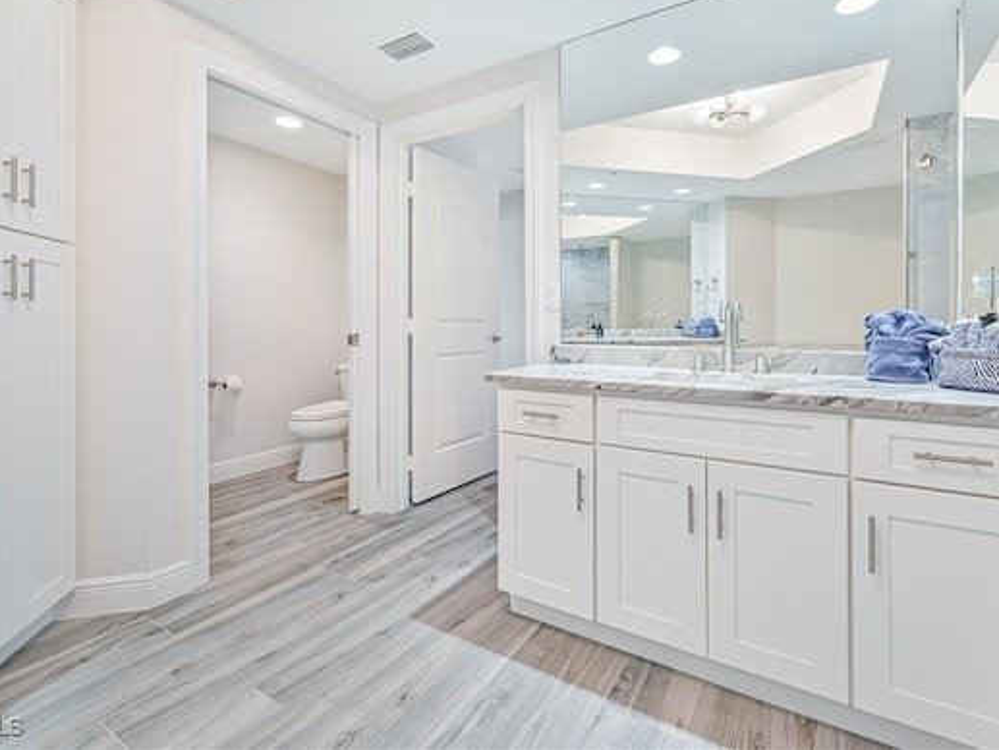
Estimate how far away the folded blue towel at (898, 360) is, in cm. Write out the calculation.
Edge pixels: (867, 360), (931, 360)
Physical size ~ 18.6 cm
Size in the image = 931 - 867 = 64 px
Focal length ~ 490 px
Distance = focal length * physical size / size in the image = 490 * 18.6 / 64 = 142.4 cm
